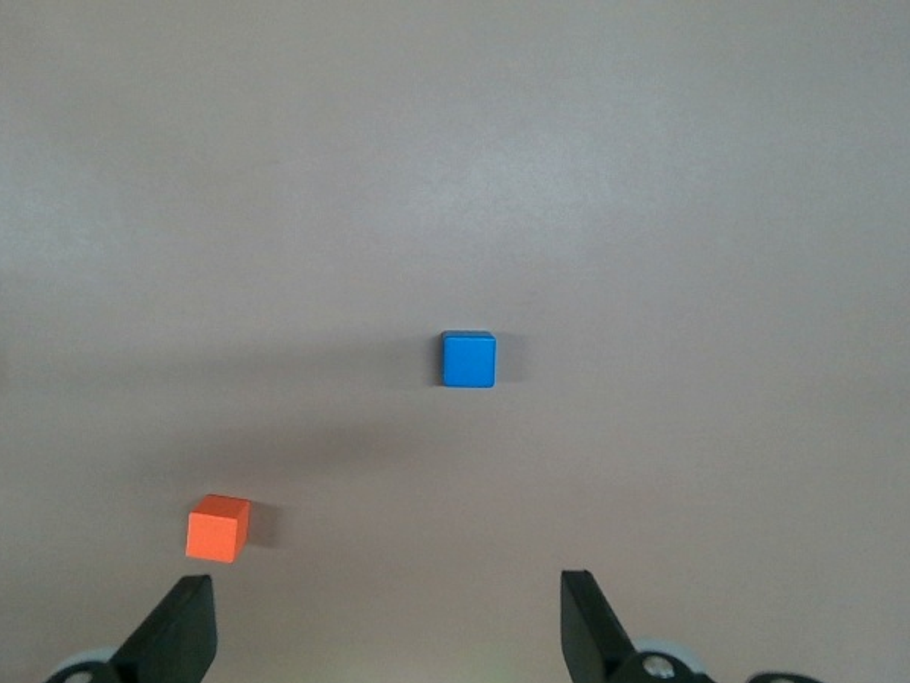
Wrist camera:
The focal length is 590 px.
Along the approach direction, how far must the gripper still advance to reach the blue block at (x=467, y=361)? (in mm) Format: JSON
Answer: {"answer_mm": 407}
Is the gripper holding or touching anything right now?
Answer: No, nothing
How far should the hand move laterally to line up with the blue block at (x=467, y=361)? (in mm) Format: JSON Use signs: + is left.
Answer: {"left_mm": -54}
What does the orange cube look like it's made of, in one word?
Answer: Wood
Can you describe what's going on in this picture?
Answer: A blue cube and an orange cube sit apart on a plain greyish surface, each casting soft shadows. The two dark fingers of an open gripper reach in from the bottom edge, and the rest of the surface is empty.
